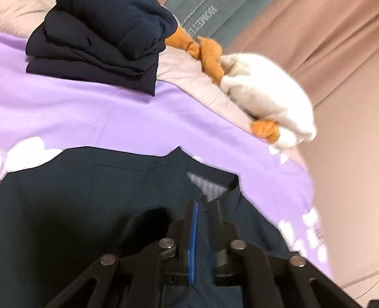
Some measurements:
**Looking from the camera, how much further away is the spot at 306,249 than the spot at 95,23?**
20.3 centimeters

**Looking from the camera, how much further away is the spot at 210,111 than the spot at 159,132?**
7.5 centimeters

**Looking from the camera, how much further away is the spot at 298,22 than the spot at 206,147?**
31.4 centimeters

**how far is it the spot at 298,22 to the spot at 306,249**
105.9 centimeters

**What is the direct line distance between the spot at 159,132 and the spot at 95,23?**
22.4 centimeters

**What is the depth value of the spot at 152,126?**
33.2 centimeters

